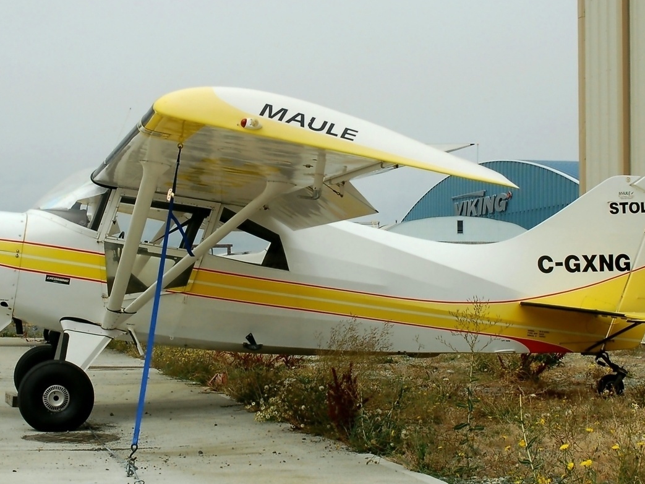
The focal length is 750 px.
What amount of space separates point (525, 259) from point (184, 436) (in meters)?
4.61

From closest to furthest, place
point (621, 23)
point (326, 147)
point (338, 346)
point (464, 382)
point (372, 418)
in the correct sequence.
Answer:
point (326, 147) < point (372, 418) < point (338, 346) < point (464, 382) < point (621, 23)

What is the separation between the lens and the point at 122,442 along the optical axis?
6523mm

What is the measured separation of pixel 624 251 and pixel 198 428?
17.7 feet

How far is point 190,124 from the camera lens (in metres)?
5.60

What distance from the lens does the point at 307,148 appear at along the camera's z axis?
5.84 metres

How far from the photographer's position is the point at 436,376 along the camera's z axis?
10888 mm

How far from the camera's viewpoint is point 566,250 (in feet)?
30.3

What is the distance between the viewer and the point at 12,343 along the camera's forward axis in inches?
921

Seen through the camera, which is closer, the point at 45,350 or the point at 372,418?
the point at 372,418

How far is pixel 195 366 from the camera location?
40.2ft

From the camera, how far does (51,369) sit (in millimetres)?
6777

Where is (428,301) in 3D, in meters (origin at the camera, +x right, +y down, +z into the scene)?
(1.19, 0.67, 8.58)

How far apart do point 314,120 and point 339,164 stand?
35.1 inches

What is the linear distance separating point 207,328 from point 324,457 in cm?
252

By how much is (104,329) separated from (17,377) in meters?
1.88

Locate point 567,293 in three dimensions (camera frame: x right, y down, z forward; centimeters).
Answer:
(289, 61, 912)

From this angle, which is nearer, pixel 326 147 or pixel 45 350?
pixel 326 147

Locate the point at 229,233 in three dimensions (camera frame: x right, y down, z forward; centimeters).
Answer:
(-92, -9, 739)

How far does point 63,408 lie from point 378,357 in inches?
129

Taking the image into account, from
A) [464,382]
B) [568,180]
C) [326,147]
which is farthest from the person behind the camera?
[568,180]

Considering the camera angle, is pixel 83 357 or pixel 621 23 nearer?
pixel 83 357

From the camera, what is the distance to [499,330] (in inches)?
349
